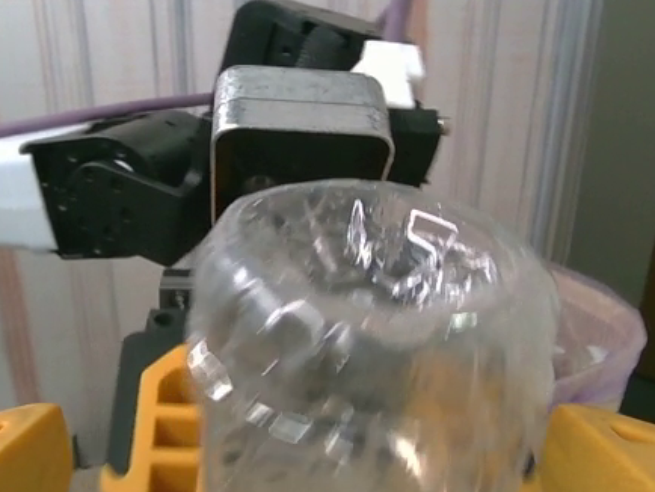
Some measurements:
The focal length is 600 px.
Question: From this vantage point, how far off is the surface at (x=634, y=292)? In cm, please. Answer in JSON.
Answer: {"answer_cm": 271}

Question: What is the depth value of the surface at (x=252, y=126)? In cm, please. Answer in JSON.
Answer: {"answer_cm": 14}

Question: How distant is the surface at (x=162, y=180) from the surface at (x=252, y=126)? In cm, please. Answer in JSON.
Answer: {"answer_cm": 13}

